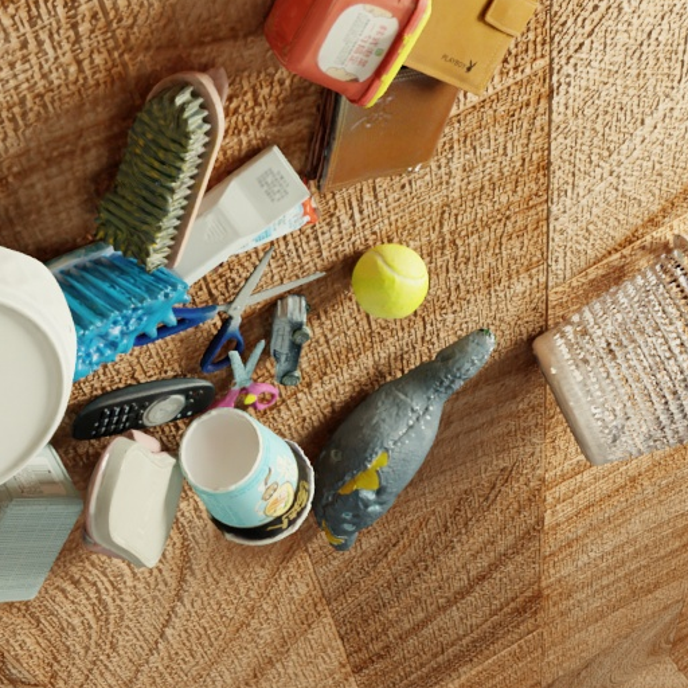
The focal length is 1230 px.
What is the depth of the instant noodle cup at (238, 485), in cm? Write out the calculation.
Opposite edges: (245, 412), (245, 544)
Actual size across the line of sight ≈ 12.0 cm
Apparent size = 544 - 412 = 132 px
Distance from the camera = focal length × actual size / apparent size = 1230 × 12.0 / 132 = 111.8 cm
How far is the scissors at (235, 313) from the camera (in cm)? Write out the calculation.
Opposite edges: (135, 343), (324, 275)
Actual size across the line of sight ≈ 16.5 cm
Apparent size = √((324 - 135)² + (343 - 275)²) = 201 px
Distance from the camera = focal length × actual size / apparent size = 1230 × 16.5 / 201 = 101.0 cm
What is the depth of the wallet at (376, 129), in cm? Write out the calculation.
Opposite edges: (313, 158), (452, 104)
Actual size across the line of sight ≈ 11.3 cm
Apparent size = √((452 - 313)² + (158 - 104)²) = 149 px
Distance from the camera = focal length × actual size / apparent size = 1230 × 11.3 / 149 = 93.3 cm
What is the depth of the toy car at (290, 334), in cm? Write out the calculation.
Opposite edges: (297, 294), (283, 386)
Actual size across the line of sight ≈ 8.2 cm
Apparent size = √((297 - 283)² + (386 - 294)²) = 93 px
Distance from the camera = focal length × actual size / apparent size = 1230 × 8.2 / 93 = 108.5 cm
